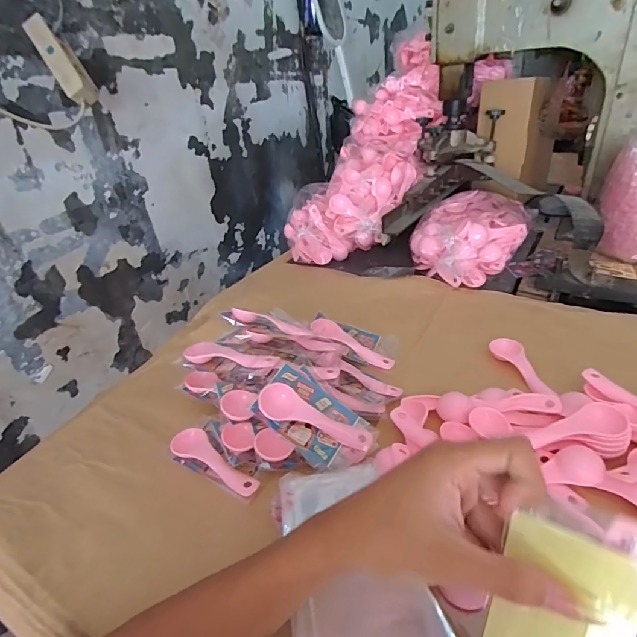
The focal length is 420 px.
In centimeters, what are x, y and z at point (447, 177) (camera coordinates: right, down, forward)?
(27.0, -29.6, 88.8)

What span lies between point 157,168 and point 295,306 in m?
0.69

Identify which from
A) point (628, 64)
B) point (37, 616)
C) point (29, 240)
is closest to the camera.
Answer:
point (37, 616)

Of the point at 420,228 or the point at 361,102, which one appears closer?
the point at 420,228

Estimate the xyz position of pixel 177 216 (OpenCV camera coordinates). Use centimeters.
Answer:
(-38.2, -27.4, 114.1)

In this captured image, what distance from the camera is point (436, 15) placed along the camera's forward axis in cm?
75.4

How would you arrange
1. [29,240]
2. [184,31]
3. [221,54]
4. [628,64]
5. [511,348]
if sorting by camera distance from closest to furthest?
1. [511,348]
2. [628,64]
3. [29,240]
4. [184,31]
5. [221,54]

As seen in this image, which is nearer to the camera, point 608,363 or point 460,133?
point 608,363

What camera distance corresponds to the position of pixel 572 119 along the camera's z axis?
94.2 centimetres

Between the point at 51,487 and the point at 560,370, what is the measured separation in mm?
566

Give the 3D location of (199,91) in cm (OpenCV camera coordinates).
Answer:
(-31.4, -59.6, 111.3)

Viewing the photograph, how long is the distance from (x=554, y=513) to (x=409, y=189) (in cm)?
66.0

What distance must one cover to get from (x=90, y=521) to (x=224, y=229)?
102.3 cm

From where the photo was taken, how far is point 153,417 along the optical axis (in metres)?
0.47

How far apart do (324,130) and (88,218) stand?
96.5 cm

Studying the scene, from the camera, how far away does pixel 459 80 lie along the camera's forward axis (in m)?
0.81

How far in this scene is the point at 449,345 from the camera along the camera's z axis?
53.4 centimetres

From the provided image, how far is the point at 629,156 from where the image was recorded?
24.64 inches

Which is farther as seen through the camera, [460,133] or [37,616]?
[460,133]

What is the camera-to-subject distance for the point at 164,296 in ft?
3.82

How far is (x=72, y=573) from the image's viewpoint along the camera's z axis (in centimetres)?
33.5

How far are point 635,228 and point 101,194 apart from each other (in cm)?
103.9

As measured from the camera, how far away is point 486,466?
0.745 ft
